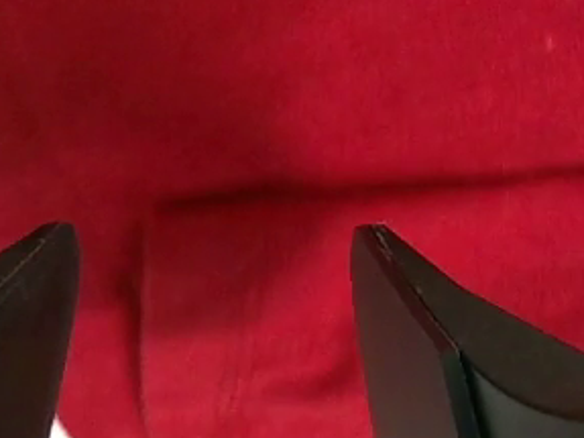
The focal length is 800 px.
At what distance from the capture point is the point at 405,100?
16.4cm

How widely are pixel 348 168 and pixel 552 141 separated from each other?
45mm

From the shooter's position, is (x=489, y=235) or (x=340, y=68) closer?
(x=340, y=68)

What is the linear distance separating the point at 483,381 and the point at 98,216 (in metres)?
0.115

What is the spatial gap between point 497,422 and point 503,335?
2.8 centimetres

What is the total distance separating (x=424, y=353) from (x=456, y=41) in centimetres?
8.5

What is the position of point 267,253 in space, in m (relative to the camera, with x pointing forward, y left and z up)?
(0.183, 0.006, -0.008)

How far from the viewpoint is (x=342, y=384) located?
0.699 ft

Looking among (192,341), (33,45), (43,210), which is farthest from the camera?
(192,341)

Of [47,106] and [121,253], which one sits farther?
[121,253]

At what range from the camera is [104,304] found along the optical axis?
0.631ft

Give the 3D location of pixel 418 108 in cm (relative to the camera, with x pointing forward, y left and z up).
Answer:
(16.6, -2.6, 2.3)

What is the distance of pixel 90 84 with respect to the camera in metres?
0.151

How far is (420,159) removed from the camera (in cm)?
17.6

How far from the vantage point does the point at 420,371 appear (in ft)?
0.309

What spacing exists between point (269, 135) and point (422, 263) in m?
0.056

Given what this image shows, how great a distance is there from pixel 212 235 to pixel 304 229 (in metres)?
0.021

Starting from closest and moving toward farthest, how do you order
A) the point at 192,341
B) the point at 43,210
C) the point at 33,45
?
the point at 33,45 → the point at 43,210 → the point at 192,341

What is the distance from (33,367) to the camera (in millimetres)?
120

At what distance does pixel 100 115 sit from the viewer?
156 mm

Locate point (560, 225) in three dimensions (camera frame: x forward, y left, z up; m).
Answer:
(0.193, -0.063, -0.001)

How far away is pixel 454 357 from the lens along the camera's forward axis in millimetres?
85
